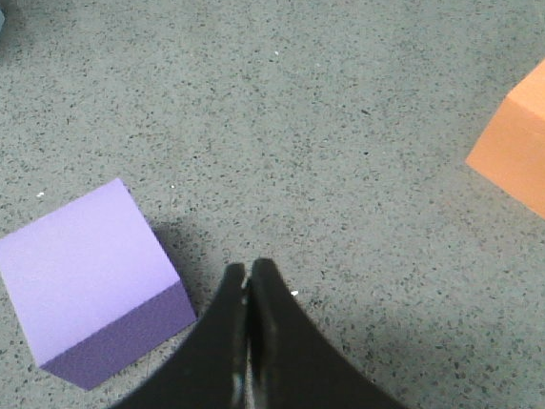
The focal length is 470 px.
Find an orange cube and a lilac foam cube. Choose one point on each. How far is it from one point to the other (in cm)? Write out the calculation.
Orange cube: pixel (514, 153), depth ≈ 26.0 cm
Lilac foam cube: pixel (96, 290), depth ≈ 19.2 cm
Gap in the image plane ≈ 21.5 cm
Depth gap = 26.0 - 19.2 = 6.8 cm
Straight-line distance = sqrt(gap in the image plane^2 + depth gap^2) = sqrt(21.5^2 + 6.8^2) = 22.5 cm
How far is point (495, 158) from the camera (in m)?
0.27
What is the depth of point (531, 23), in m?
0.36
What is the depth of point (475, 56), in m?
0.34
